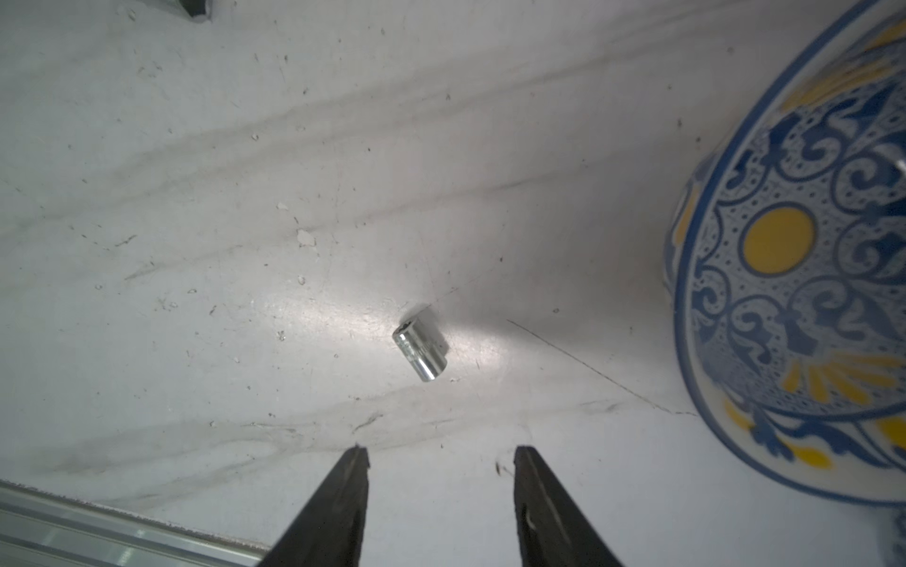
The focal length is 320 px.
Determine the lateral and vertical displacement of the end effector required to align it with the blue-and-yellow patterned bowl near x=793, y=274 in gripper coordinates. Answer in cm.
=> You'd move 12.9 centimetres to the right and 3.9 centimetres up.
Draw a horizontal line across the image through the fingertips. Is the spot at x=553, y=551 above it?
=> No.
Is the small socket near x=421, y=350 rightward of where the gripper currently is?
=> no
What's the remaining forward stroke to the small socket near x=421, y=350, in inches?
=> 2.0 inches.
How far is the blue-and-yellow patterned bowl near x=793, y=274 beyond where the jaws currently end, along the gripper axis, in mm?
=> Roughly 45 millimetres ahead of the tips.
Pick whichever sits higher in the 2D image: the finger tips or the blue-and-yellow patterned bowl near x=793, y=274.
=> The blue-and-yellow patterned bowl near x=793, y=274 is higher in the 2D image.
